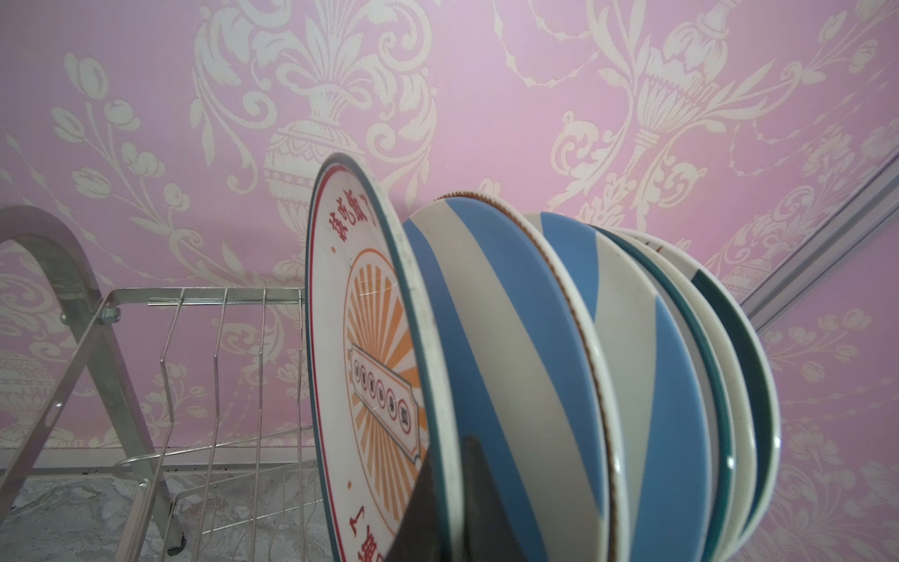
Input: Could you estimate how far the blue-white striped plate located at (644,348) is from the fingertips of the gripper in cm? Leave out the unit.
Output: 8.1
